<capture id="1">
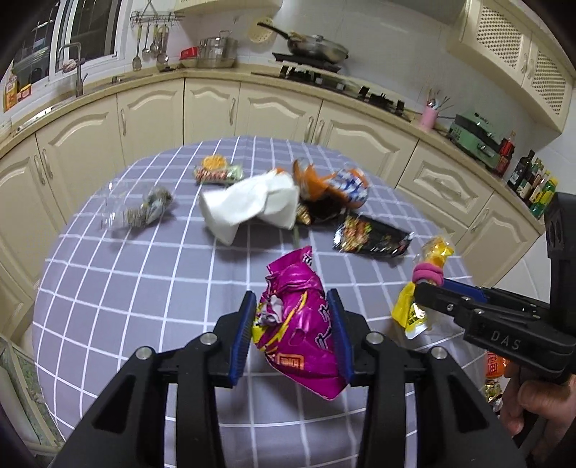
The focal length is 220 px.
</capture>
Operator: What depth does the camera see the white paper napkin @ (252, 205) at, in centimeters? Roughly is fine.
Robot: 18cm.
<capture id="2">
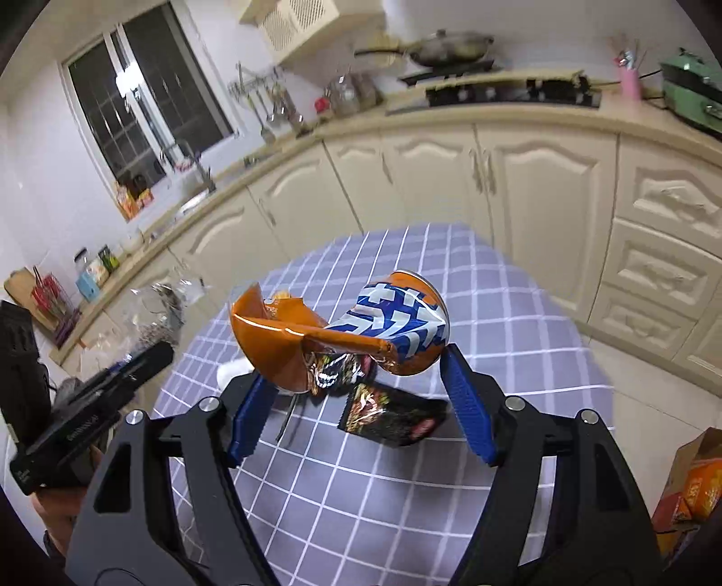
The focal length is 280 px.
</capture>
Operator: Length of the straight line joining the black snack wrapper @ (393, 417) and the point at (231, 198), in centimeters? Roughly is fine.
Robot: 113cm.
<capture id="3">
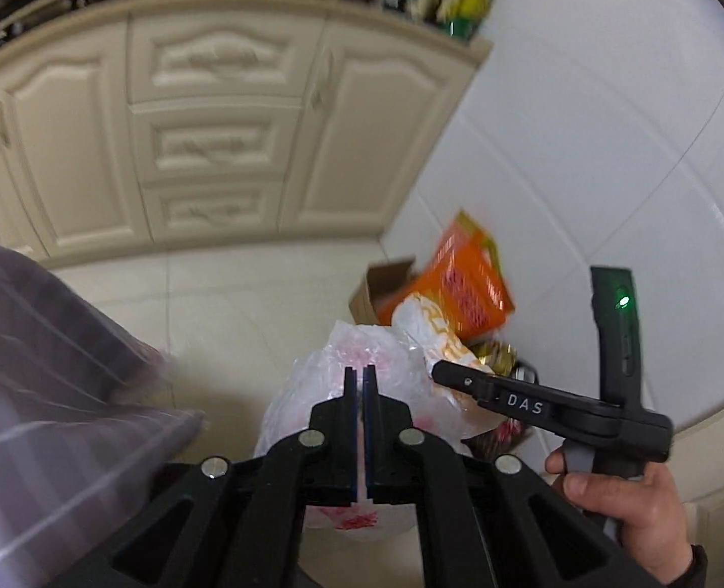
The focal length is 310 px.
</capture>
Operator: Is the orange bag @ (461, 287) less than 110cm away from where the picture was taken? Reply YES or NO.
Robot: YES.
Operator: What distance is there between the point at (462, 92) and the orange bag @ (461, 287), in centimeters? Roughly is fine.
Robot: 53cm.
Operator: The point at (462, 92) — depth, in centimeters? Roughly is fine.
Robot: 68cm.
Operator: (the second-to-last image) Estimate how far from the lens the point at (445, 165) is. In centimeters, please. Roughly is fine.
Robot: 83cm.
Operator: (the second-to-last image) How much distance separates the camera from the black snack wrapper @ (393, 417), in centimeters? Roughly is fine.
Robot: 20cm.
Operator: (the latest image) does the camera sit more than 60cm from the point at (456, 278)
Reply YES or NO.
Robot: YES.
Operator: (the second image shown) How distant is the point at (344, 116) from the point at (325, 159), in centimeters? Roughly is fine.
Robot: 38cm.
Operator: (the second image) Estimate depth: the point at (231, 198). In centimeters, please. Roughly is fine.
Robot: 106cm.
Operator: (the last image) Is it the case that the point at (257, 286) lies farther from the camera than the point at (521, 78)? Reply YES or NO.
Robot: YES.
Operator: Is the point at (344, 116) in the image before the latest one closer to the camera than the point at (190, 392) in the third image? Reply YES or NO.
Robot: NO.
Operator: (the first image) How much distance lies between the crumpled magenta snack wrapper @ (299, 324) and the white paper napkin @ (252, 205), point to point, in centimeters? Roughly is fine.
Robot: 12cm.
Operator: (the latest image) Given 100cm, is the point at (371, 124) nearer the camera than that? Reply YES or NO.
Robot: YES.
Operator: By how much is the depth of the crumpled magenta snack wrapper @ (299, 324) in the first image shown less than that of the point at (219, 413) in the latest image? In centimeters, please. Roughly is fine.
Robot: 59cm.
